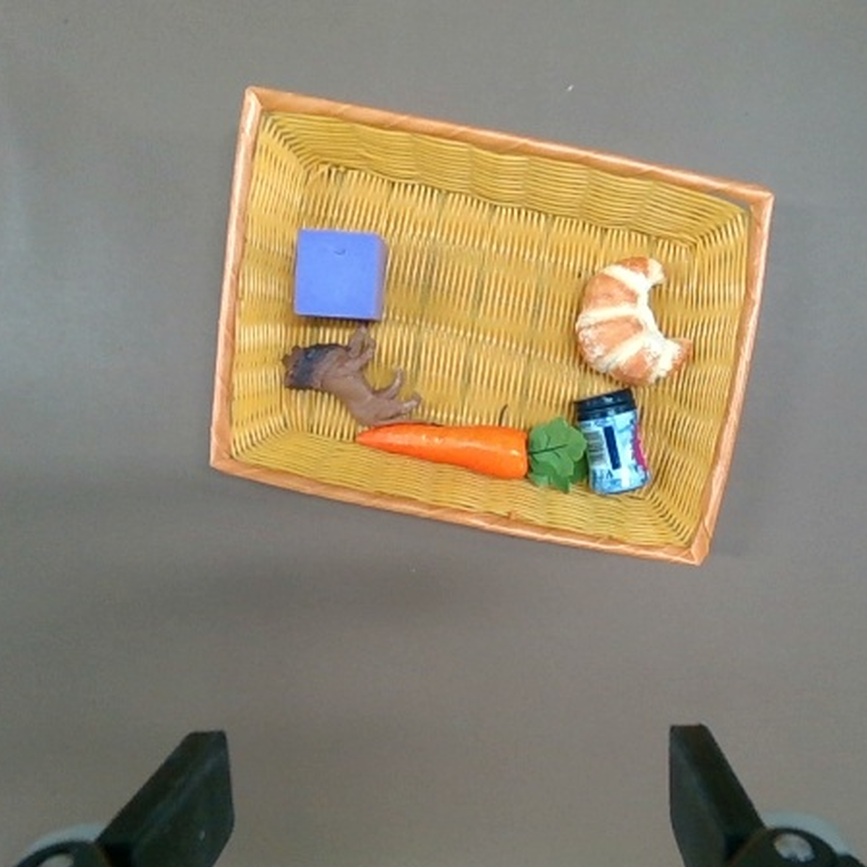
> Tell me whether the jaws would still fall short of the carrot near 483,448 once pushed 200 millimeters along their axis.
Yes.
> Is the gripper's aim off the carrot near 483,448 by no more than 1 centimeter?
No.
